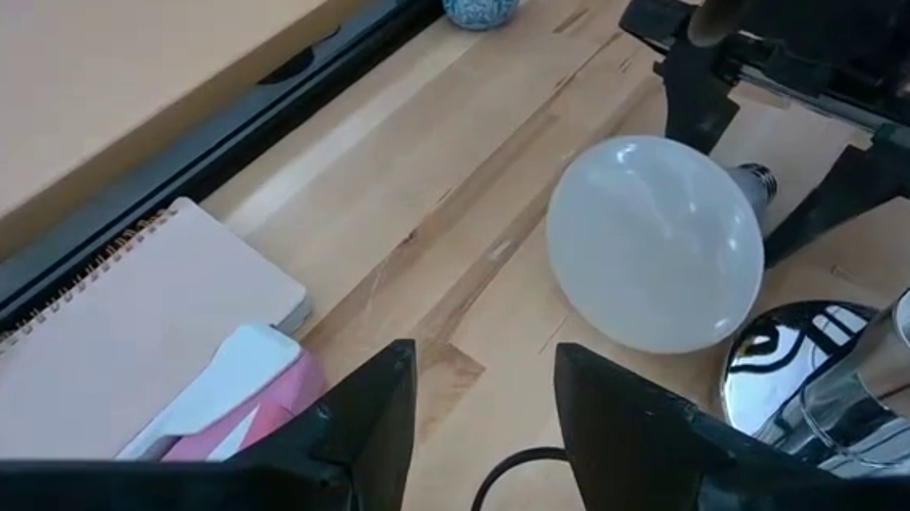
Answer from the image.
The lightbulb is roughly nine centimetres across.
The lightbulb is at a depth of twenty-two centimetres.
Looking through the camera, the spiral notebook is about twenty-seven centimetres away.
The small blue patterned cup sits forty-one centimetres from the camera.
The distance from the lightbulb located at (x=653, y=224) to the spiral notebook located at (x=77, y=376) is twenty-nine centimetres.
